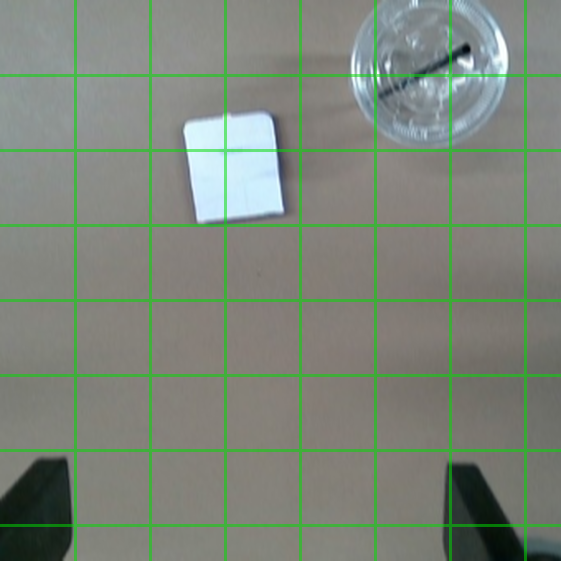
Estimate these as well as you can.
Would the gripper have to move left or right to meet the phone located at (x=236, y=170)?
left
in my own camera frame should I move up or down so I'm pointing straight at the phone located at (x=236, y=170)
up
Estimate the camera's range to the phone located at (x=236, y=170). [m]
0.535
